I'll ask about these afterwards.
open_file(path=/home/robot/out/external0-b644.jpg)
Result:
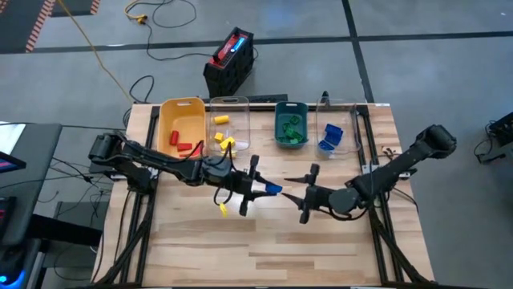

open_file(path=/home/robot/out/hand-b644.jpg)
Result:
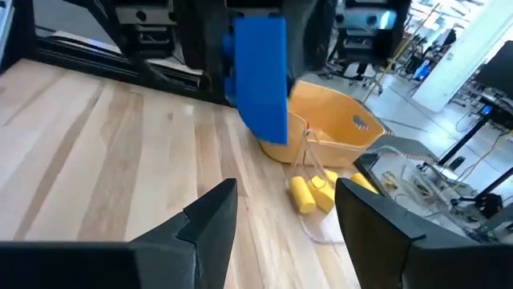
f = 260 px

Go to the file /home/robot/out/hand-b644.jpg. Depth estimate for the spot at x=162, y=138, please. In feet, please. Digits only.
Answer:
1.5
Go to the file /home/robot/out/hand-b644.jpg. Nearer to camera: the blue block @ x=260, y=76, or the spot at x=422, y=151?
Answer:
blue block @ x=260, y=76
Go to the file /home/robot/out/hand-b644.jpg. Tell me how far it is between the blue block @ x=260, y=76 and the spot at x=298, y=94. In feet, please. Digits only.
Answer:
2.0
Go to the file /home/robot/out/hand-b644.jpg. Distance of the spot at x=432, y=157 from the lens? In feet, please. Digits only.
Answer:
12.2
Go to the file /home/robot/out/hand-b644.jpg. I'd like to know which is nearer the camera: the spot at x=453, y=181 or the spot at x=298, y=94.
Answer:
spot at x=298, y=94
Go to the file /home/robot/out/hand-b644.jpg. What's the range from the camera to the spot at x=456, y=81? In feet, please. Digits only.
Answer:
15.6
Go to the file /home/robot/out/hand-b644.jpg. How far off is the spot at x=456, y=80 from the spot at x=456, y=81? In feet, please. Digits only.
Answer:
0.1
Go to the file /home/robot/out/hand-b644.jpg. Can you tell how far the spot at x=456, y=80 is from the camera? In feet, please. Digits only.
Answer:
15.6
